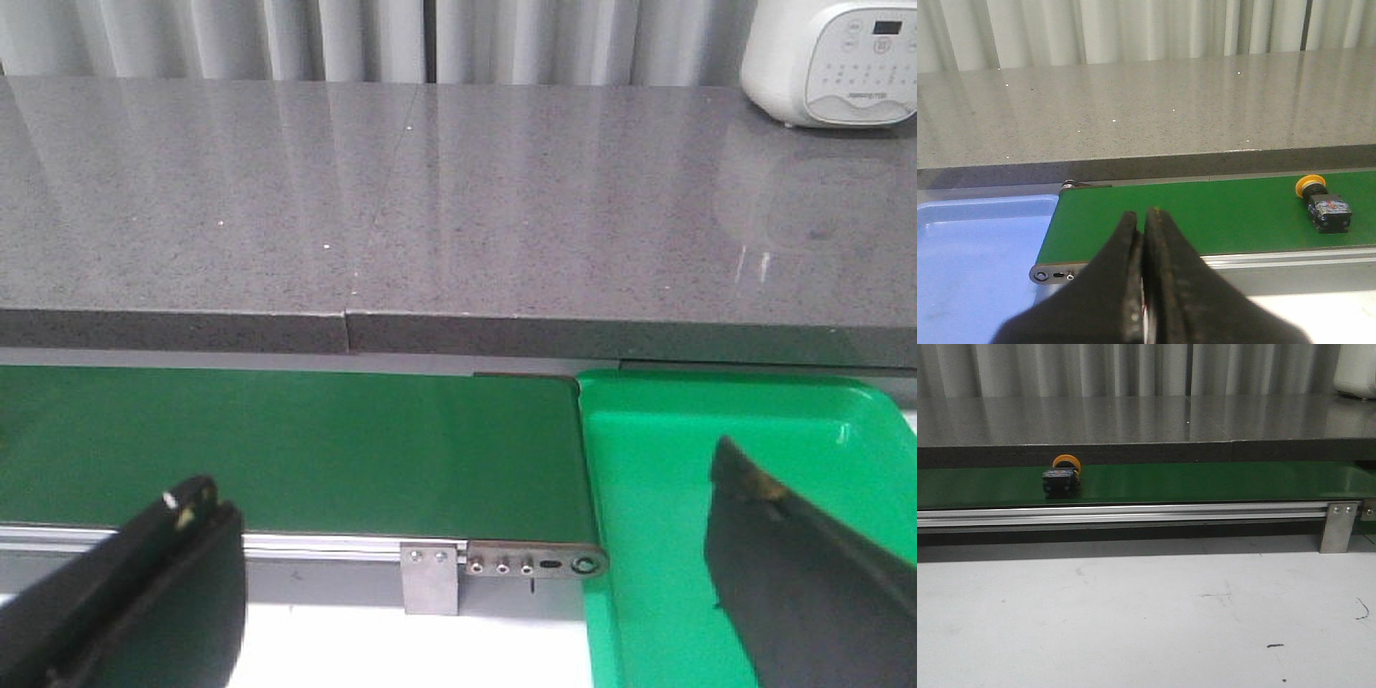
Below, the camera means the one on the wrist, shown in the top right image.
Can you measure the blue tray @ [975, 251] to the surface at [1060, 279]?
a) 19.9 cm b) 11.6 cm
a
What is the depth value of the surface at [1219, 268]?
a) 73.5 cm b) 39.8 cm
b
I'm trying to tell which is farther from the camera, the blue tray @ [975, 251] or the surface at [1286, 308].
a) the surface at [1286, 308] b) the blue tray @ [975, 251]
b
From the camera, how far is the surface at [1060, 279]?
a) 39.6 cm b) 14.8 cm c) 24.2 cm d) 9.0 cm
a
